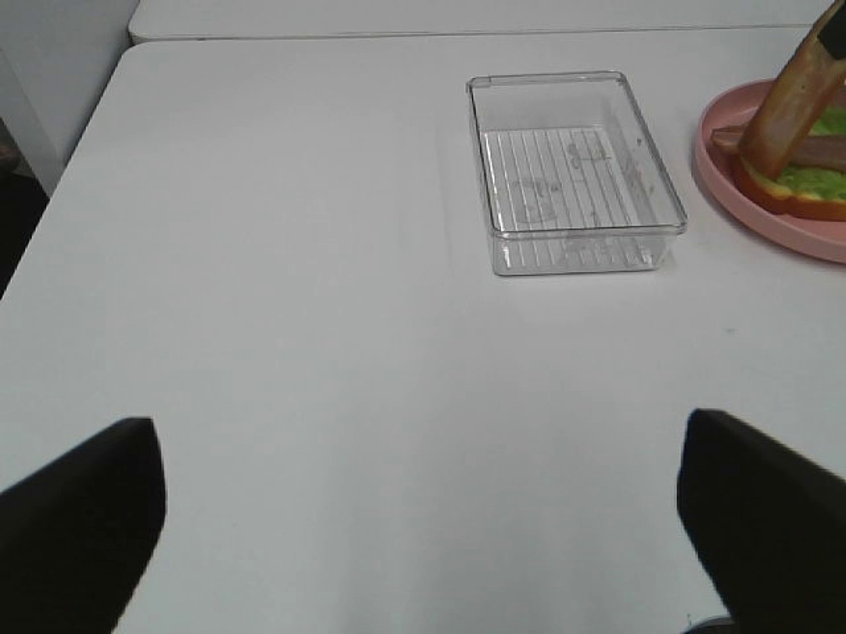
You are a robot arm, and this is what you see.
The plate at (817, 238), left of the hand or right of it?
right

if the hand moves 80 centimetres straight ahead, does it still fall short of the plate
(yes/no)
no

